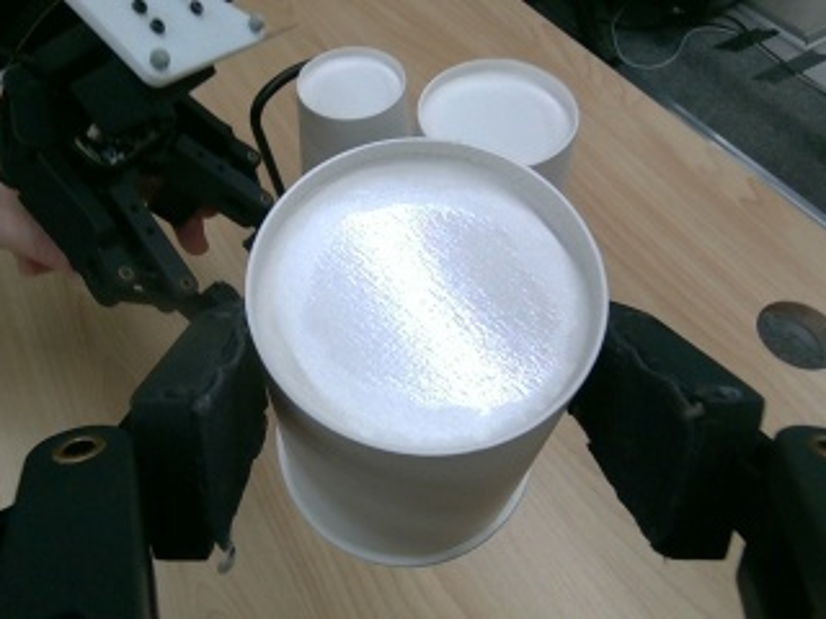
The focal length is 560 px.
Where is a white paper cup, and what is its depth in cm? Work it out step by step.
Position in the image: (424, 284)
Endpoints: (271, 383), (606, 308)
Size in the image = √((606 − 271)² + (383 − 308)²) = 343 px
Physical size ≈ 5.0 cm
Distance from the camera = focal length × physical size ÷ size in the image = 560 × 5.0 ÷ 343 = 8.2 cm
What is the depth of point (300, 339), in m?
0.085
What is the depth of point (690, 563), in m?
0.295
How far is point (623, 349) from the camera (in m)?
0.082
